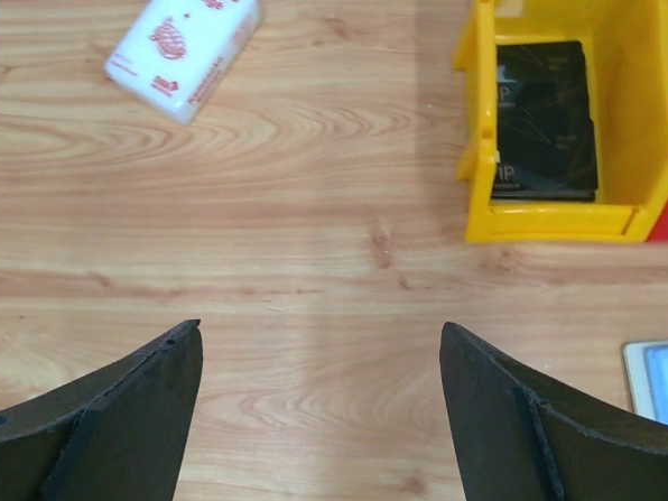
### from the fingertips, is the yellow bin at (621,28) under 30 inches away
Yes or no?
Yes

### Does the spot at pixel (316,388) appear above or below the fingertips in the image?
Below

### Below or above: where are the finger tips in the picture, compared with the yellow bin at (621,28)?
Below

